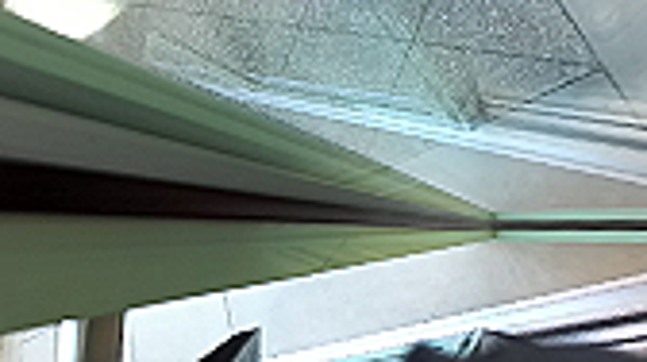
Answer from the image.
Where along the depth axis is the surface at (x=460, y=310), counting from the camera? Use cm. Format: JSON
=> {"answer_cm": 113.4}
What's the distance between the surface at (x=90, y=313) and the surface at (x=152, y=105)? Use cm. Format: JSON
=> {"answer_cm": 7.8}
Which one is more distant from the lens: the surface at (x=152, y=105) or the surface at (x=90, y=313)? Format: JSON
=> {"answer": "surface at (x=152, y=105)"}
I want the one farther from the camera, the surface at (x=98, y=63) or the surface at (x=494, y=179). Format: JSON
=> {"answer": "surface at (x=494, y=179)"}
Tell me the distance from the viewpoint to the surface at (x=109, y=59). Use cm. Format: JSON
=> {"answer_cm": 13.1}
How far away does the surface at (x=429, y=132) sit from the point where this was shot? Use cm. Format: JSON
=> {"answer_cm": 103.5}
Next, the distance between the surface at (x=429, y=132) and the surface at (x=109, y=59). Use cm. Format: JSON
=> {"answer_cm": 99.2}
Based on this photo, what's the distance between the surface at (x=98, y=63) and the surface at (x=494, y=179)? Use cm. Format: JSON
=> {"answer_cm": 104.5}
